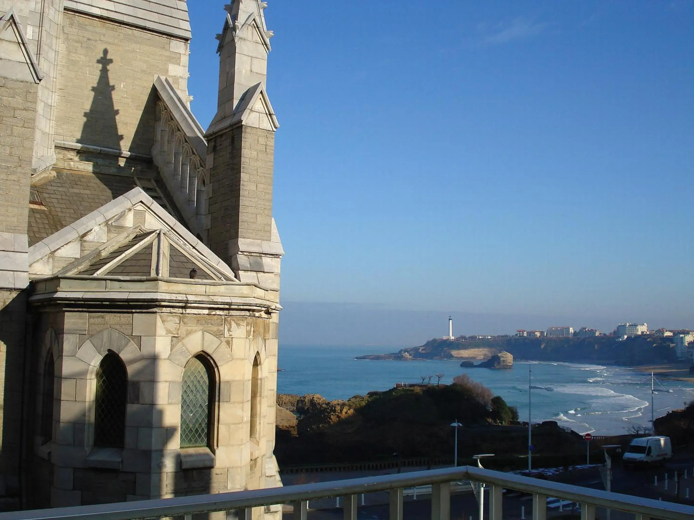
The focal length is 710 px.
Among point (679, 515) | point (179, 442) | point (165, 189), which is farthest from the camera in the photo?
point (165, 189)

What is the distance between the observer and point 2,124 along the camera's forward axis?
11.7m

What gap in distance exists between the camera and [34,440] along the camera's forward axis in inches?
450

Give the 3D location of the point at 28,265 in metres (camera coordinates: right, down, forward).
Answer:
(-5.16, 0.09, 11.58)

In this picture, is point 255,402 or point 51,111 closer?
point 255,402

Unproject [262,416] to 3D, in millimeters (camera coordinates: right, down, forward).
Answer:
(-1485, 2768, 12609)

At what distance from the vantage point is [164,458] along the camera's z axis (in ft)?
34.6

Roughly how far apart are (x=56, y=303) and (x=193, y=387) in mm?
2411

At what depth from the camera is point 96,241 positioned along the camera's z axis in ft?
40.6

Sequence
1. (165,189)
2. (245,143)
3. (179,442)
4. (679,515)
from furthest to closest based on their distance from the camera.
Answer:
(165,189) → (245,143) → (179,442) → (679,515)

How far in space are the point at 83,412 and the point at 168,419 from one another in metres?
1.29

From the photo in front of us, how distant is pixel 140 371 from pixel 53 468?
206cm

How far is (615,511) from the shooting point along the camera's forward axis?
167 inches

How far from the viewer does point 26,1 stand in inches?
603

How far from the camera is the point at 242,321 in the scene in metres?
11.4

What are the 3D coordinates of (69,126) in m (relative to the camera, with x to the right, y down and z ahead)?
(-6.44, -3.10, 16.59)

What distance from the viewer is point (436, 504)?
14.9ft

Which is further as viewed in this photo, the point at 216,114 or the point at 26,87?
the point at 216,114

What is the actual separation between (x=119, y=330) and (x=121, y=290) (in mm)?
599

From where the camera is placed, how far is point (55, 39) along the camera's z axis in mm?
16359

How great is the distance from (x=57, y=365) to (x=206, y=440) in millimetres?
2530

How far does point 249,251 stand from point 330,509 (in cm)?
3011

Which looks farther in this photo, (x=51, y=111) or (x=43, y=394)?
(x=51, y=111)
